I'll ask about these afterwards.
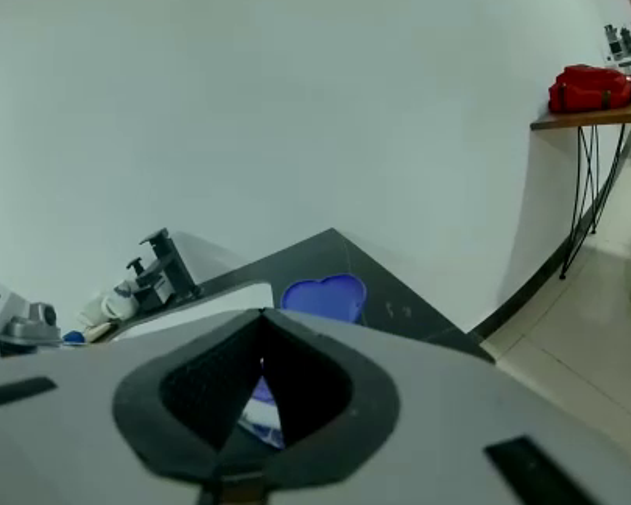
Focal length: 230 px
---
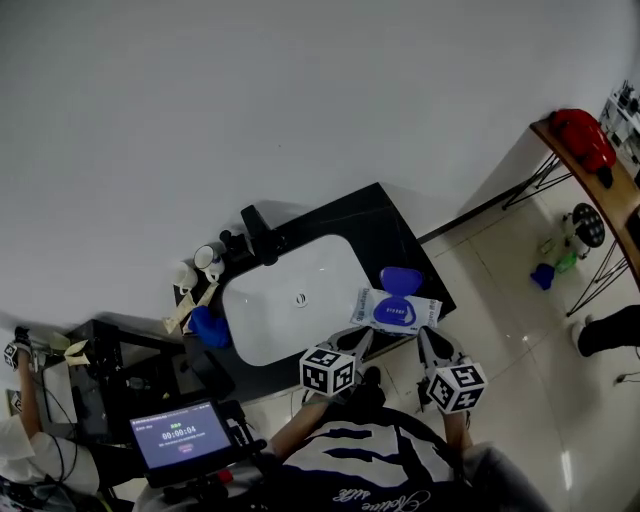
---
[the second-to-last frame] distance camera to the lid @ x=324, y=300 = 11 inches
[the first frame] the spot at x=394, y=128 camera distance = 24 inches
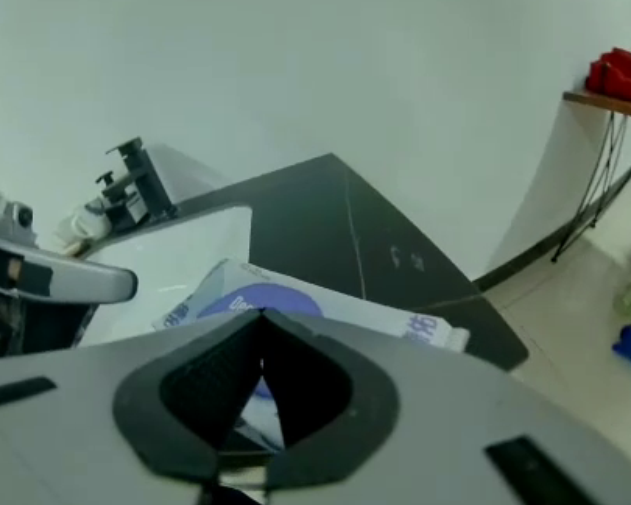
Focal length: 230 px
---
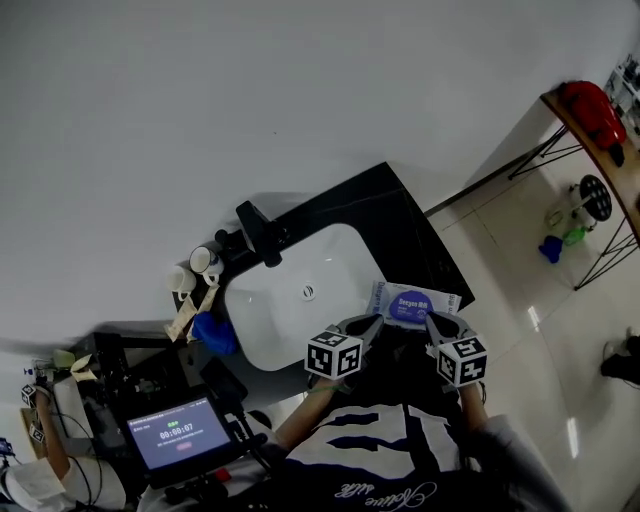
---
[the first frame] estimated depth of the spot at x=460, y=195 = 28 inches
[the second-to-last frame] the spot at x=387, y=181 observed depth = 23 inches
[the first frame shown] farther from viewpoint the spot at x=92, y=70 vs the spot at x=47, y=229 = the spot at x=47, y=229
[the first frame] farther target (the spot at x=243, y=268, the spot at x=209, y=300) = the spot at x=243, y=268
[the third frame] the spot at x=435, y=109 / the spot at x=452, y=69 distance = 5 inches
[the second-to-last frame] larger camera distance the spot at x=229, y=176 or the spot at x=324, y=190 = the spot at x=229, y=176
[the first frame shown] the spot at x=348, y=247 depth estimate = 20 inches
